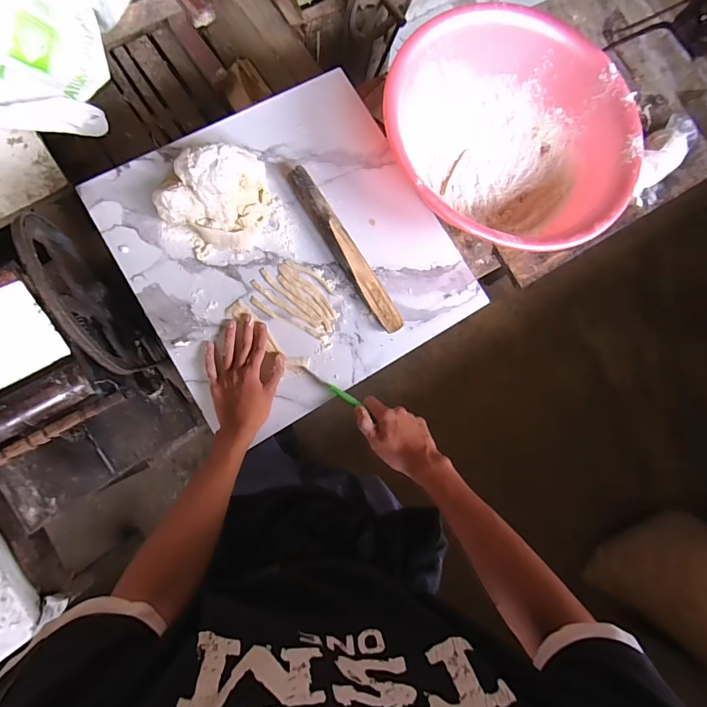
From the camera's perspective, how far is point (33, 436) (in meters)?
0.547

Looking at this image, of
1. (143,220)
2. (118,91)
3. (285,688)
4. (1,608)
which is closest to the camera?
(285,688)

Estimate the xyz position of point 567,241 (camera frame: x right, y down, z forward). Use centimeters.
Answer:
(31.9, -16.9, 60.9)

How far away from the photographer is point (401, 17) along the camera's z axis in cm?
90.8

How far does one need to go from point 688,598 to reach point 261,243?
1635mm

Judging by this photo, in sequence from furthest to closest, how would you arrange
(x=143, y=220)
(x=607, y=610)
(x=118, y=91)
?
(x=607, y=610)
(x=118, y=91)
(x=143, y=220)

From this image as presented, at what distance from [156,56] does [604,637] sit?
145.8 centimetres

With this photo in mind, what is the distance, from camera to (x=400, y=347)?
2.160 ft

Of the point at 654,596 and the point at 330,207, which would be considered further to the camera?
the point at 654,596

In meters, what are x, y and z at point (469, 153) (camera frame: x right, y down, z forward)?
(0.206, -0.359, 0.716)

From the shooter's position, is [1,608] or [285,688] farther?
[1,608]

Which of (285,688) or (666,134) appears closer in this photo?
(285,688)

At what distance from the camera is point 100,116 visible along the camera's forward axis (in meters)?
0.797

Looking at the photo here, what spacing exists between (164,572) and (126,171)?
589 millimetres

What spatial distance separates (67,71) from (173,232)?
1.727 feet

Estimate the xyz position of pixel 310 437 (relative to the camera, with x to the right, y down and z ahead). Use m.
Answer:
(-0.143, 0.271, 1.302)

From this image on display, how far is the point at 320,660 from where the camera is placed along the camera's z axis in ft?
0.950

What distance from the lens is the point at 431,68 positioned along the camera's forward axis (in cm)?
68.9

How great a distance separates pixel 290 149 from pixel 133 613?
657 mm

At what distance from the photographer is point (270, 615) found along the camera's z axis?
0.344m

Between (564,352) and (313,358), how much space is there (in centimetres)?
155.8

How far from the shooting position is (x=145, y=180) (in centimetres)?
62.3

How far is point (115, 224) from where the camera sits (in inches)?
23.83
